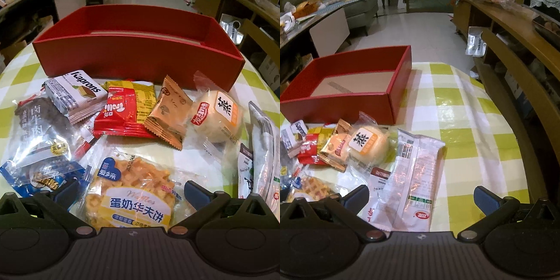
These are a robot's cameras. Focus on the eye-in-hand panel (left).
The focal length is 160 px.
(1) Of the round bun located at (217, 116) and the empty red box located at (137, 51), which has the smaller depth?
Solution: round bun
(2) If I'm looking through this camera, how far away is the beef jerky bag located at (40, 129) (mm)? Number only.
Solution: 147
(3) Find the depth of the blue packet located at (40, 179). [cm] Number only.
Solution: 13.3
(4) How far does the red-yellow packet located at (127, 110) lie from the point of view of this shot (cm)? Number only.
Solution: 15.8
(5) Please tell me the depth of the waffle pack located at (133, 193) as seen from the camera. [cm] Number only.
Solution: 12.3
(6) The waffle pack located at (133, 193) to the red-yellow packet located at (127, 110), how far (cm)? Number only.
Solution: 8.1
